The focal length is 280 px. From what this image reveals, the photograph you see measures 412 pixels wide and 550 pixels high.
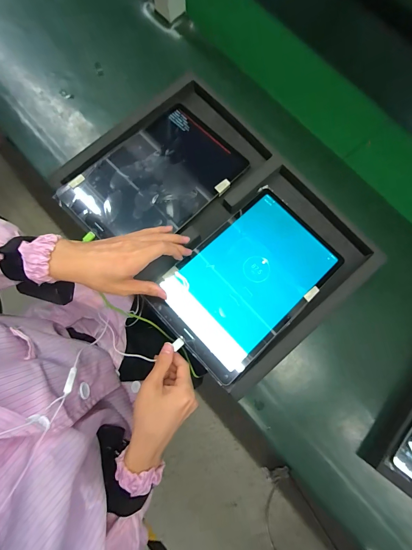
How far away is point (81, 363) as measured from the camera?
1.103 ft

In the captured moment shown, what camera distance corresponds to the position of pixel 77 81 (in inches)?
19.48

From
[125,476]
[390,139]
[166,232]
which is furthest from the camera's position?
[390,139]

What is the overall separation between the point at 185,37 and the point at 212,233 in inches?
15.42

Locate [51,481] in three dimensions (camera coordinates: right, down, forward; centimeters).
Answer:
(-12.7, 16.9, 22.9)

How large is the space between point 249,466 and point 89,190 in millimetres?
1071

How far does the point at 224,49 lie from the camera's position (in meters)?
0.499

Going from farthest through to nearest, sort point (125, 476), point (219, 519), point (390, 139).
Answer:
point (219, 519) > point (390, 139) > point (125, 476)

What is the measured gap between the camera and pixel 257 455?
1.015 m

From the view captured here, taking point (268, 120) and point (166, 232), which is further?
point (268, 120)

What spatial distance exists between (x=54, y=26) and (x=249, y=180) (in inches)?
18.51

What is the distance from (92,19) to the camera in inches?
20.13

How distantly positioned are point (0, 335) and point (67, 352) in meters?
0.078

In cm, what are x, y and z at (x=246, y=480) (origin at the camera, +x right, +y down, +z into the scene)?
(14.7, 74.6, 101.2)

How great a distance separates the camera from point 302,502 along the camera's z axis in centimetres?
97.6

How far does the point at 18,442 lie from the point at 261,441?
3.217 feet

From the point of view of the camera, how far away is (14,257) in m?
0.314

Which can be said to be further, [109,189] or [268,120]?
[268,120]

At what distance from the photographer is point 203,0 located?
51.2 centimetres

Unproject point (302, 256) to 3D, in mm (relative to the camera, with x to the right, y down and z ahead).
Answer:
(144, -28, 415)

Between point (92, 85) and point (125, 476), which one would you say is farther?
point (92, 85)

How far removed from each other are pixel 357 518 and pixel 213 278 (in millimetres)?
366

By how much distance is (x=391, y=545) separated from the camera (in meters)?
0.359
